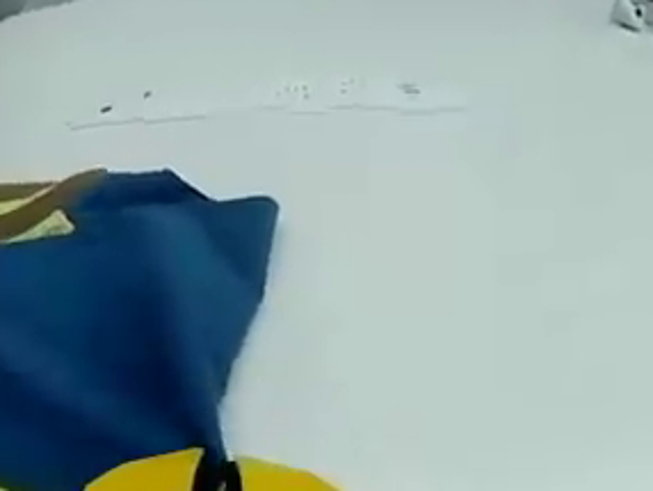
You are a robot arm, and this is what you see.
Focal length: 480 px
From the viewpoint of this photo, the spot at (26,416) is 4.9 inches away.
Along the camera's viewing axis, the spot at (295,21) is 19.3 inches out.
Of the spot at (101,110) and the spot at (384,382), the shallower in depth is the spot at (384,382).
